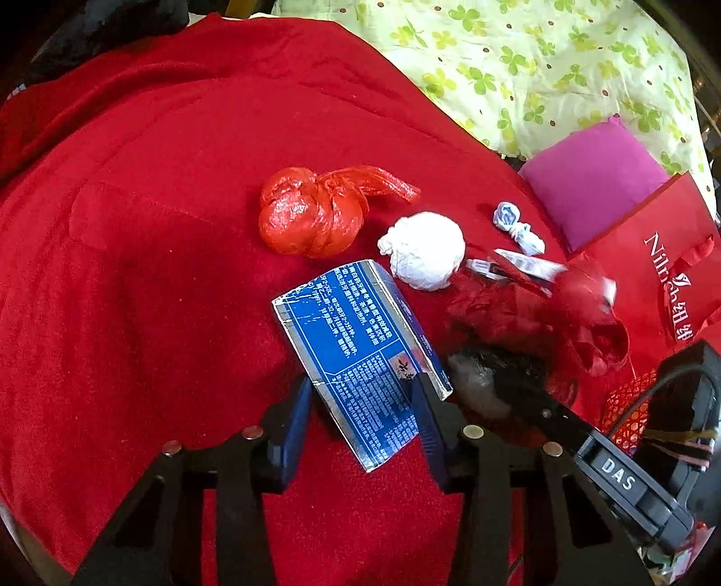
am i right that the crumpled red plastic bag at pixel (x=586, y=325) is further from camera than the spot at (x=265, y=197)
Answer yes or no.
No
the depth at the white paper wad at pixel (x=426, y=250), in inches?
~6.7 in
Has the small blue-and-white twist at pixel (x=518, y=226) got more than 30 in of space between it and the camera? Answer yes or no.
No
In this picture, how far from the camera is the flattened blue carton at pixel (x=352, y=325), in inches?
~5.2 in
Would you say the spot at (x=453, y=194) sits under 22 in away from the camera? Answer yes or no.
Yes
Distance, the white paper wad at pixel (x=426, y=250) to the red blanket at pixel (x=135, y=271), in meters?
~0.176 m
